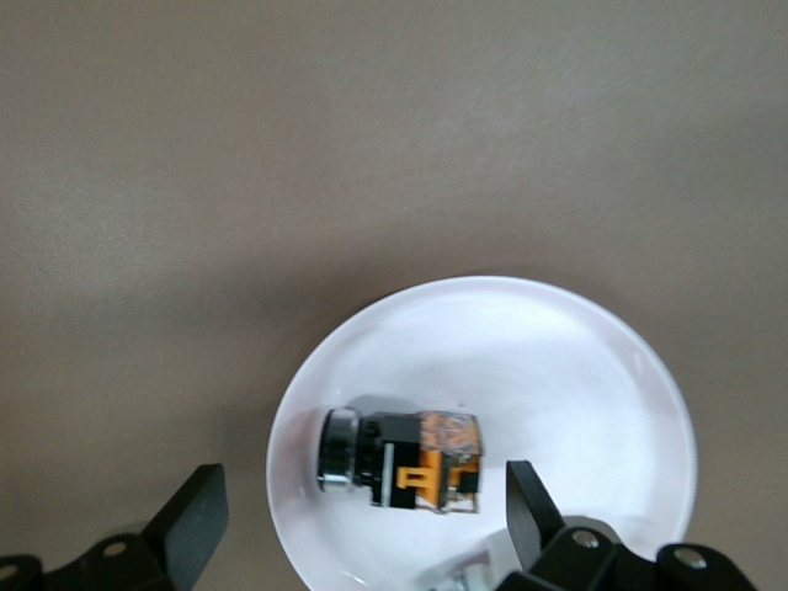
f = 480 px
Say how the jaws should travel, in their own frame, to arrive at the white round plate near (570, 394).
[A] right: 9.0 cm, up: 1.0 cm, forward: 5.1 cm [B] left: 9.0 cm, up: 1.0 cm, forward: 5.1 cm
[A] right: 9.0 cm, up: 1.0 cm, forward: 5.1 cm
